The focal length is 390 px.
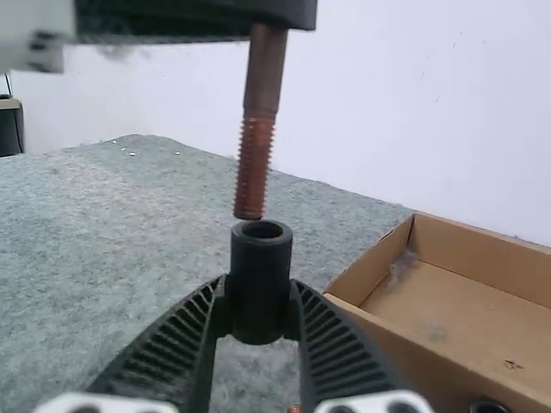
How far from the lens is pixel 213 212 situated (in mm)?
415

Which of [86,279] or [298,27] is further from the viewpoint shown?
[86,279]

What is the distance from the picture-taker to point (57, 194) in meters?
0.424

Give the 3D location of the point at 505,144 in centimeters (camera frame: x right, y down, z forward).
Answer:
(22.5, -6.3, 39.5)

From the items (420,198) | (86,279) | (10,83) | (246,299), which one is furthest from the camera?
(10,83)

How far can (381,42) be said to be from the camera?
1.419ft

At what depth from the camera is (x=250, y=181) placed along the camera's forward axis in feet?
0.357

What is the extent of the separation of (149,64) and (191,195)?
1.069 ft

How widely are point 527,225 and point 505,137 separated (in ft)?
0.313

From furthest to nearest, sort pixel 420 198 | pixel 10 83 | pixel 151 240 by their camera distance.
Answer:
pixel 10 83 > pixel 420 198 > pixel 151 240

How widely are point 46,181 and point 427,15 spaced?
46.1cm

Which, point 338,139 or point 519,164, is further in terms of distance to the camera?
point 338,139

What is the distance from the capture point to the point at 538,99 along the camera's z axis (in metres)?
0.369

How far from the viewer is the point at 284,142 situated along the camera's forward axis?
21.34 inches

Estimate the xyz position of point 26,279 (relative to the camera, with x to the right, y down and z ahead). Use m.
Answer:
(-0.186, 0.052, 0.280)

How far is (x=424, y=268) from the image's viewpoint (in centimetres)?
33.8

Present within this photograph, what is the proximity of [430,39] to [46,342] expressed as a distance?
425 millimetres

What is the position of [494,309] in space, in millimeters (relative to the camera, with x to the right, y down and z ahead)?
(158, 77, 292)

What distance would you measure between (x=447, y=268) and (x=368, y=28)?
276mm

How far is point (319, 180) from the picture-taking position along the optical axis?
1.730 feet

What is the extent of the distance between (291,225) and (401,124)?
0.178 meters

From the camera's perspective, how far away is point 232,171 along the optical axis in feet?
1.790
